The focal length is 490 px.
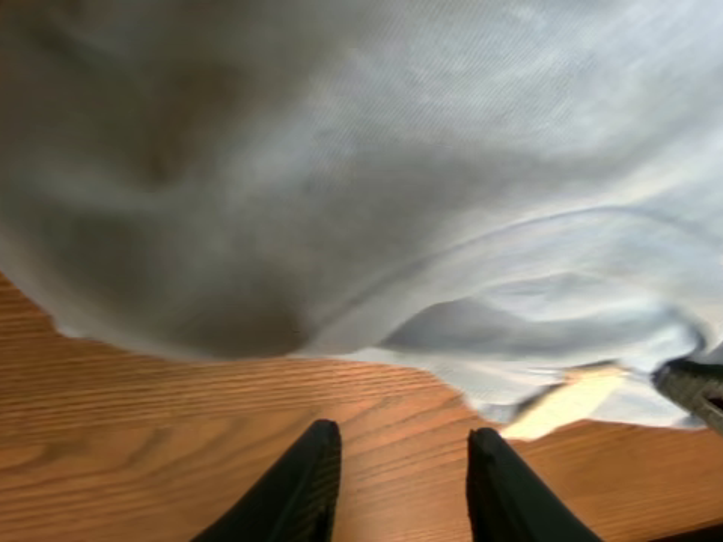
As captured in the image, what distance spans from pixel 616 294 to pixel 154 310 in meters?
0.150

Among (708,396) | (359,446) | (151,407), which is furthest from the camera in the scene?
(359,446)

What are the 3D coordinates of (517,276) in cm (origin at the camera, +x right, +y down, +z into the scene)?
(5.1, 0.2, 15.6)

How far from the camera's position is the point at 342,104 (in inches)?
4.80

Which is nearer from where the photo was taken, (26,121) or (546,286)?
(26,121)

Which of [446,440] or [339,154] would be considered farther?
[446,440]

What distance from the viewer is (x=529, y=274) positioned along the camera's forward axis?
0.510 ft

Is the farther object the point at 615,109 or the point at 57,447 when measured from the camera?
the point at 57,447

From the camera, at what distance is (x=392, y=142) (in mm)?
129

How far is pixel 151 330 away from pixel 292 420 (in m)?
0.083

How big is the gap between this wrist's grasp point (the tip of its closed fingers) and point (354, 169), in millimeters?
73

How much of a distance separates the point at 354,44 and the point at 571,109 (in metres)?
0.058

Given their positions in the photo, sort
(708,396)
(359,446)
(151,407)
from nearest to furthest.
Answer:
(708,396)
(151,407)
(359,446)

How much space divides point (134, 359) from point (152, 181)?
8.1 centimetres

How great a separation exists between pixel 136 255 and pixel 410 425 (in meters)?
0.146

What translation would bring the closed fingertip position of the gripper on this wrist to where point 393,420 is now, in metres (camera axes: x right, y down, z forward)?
(0.007, 0.036, 0.133)

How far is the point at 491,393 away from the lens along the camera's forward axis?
212 mm

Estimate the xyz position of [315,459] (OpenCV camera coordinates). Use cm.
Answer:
(-0.7, 2.9, 7.6)

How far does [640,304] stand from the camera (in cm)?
16.6

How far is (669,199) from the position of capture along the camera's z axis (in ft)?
0.463

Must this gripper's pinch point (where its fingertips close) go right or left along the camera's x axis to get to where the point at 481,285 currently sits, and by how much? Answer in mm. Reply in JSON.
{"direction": "right", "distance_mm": 31}

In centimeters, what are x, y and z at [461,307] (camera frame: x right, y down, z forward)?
(3.5, 1.3, 16.6)

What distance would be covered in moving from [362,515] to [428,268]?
18.1cm

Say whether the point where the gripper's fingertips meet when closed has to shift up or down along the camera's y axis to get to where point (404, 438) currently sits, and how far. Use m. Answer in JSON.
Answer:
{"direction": "down", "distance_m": 0.047}

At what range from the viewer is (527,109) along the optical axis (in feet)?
0.406

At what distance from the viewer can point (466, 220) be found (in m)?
0.141

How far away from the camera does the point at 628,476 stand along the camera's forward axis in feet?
0.966
